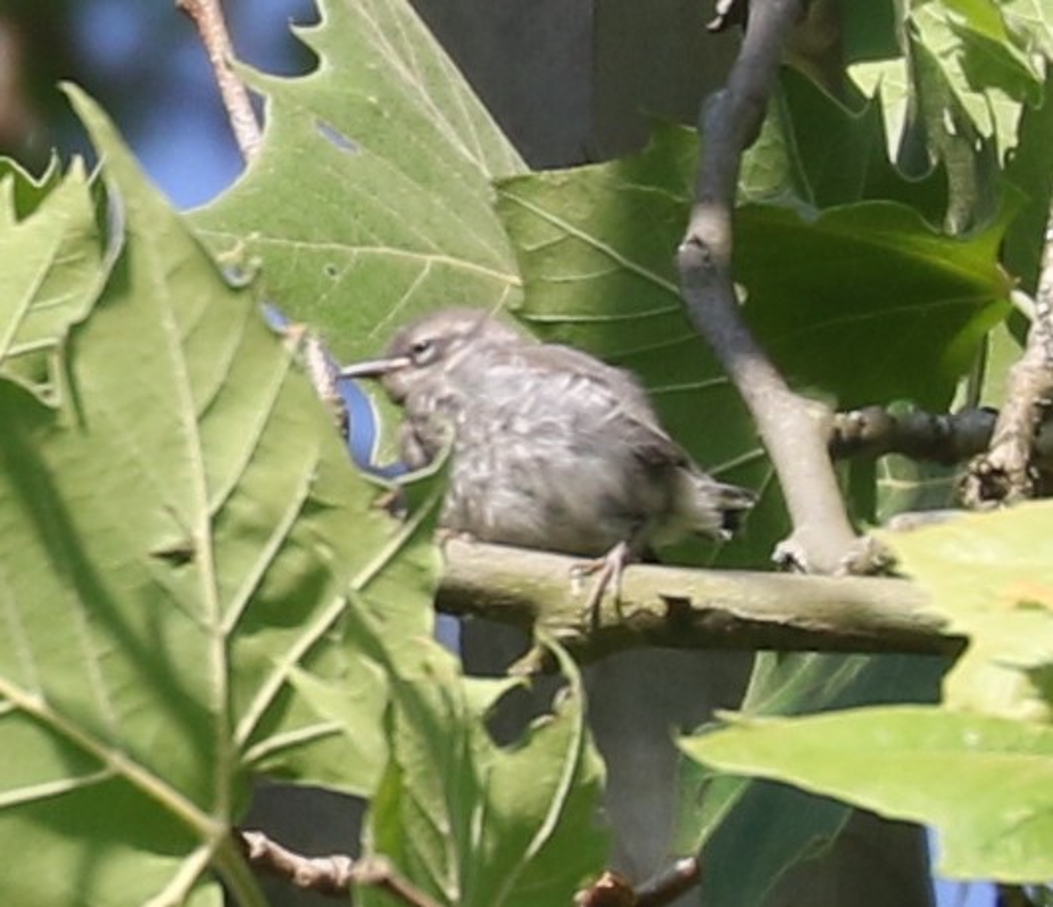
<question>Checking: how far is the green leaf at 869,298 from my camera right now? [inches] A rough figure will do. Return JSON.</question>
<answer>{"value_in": 31}</answer>
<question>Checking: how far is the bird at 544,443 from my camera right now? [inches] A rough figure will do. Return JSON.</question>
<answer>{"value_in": 37}</answer>
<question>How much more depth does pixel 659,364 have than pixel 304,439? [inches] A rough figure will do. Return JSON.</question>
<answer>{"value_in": 10}</answer>
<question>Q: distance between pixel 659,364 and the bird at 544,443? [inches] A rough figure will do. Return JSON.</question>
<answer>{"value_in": 5}</answer>
